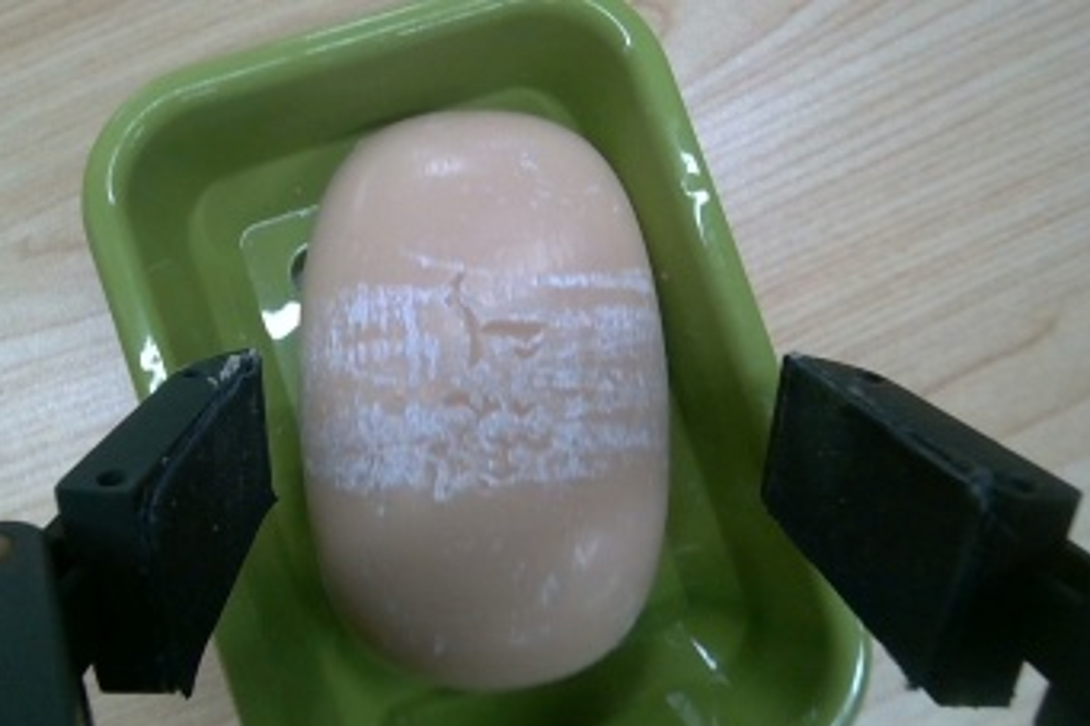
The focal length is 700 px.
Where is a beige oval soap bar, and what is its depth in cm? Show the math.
Location: (487, 378)
Edges: (484, 113), (484, 686)
Span in pixels = 686 − 113 = 573 px
Real span ≈ 8.7 cm
Depth = focal length × real span ÷ span in pixels = 700 × 8.7 ÷ 573 = 10.6 cm
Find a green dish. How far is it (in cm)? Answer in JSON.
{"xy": [727, 686], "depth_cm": 11.3}
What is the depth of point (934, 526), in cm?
6.6
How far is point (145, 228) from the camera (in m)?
0.10
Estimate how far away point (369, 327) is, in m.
0.10
